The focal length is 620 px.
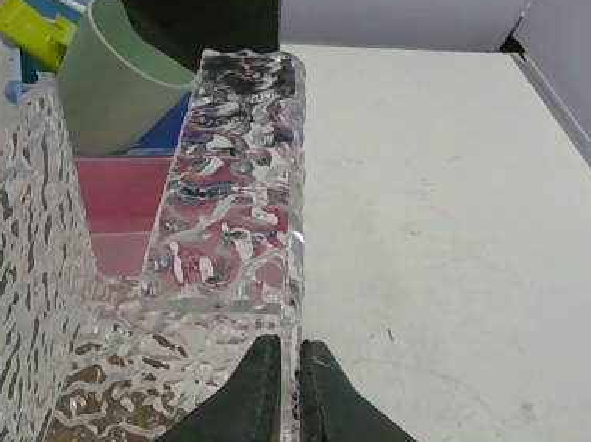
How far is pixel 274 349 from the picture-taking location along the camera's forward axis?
0.132 meters

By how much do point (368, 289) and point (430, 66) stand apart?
38.1cm

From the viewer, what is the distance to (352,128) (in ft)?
2.216

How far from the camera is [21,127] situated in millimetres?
173

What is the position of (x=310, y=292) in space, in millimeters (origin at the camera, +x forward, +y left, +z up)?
(517, -13, -61)

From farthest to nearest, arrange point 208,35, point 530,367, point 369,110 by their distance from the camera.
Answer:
1. point 369,110
2. point 530,367
3. point 208,35

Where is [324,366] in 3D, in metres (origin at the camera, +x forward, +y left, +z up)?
(0.121, -0.006, -0.029)

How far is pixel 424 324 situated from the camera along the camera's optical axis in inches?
20.76

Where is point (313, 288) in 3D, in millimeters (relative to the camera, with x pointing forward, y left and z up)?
(520, -15, -57)

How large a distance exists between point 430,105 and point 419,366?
1.175 ft

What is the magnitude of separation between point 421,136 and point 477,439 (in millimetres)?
352

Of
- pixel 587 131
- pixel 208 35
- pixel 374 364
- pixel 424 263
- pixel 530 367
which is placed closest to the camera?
pixel 208 35

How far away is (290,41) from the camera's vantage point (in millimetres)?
819

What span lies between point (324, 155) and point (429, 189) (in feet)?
0.377

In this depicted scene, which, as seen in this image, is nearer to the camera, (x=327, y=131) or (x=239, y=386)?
(x=239, y=386)

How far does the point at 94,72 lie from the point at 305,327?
24.4 centimetres

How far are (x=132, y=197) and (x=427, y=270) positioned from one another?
0.890 feet

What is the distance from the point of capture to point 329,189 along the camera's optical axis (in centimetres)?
60.6

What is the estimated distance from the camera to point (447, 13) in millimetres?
861

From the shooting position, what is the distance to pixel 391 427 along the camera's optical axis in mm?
89

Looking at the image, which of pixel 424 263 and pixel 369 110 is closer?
pixel 424 263

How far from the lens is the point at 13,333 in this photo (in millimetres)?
161

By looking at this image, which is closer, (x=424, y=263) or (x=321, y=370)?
(x=321, y=370)
